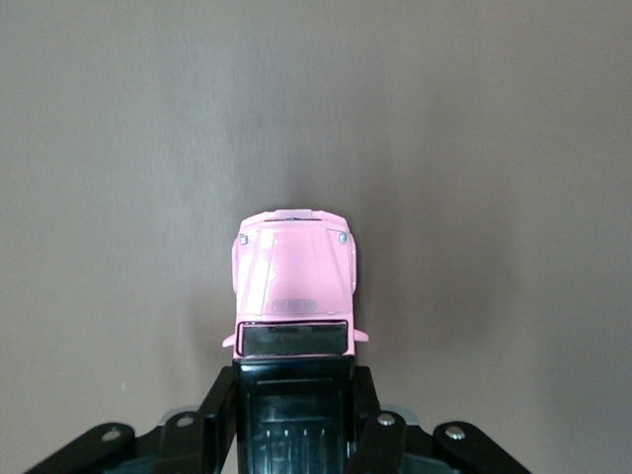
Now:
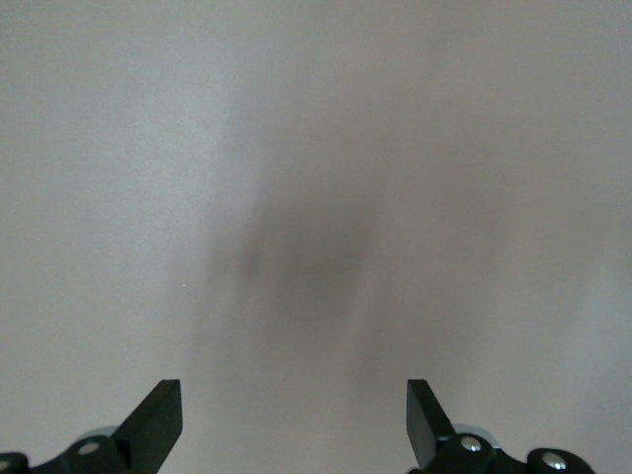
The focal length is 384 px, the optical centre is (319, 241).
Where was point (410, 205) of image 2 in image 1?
[452, 142]
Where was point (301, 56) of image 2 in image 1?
out of view
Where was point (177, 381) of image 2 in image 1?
on the gripper
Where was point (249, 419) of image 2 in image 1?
out of view
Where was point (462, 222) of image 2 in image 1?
[562, 137]
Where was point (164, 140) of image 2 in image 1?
[10, 182]
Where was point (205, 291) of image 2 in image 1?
[159, 393]
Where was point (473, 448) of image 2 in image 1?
on the gripper
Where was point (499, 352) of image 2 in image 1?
out of view
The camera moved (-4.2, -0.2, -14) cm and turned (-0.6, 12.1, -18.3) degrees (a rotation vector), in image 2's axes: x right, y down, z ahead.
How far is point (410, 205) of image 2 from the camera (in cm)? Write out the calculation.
Same point in image 1: (452, 142)
Lens distortion: small
With the camera's turn undone = (452, 142) rotated by (0.6, -12.1, 18.3) degrees = (391, 175)
Shift in y = 175 - 205 = -30 px
Pixels from centre = 175 - 241 = -66 px
Depth = (focal length * move down - pixels from centre * move ahead) / shift = (384 * (-0.2) - (-66) * (-14)) / (-30) = (-76.8 - 924) / (-30) = -1000.8 / (-30) = 33.4 cm
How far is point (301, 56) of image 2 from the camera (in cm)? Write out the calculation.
Same point in image 1: out of view, so can't triangulate
Depth: about 28.9 cm
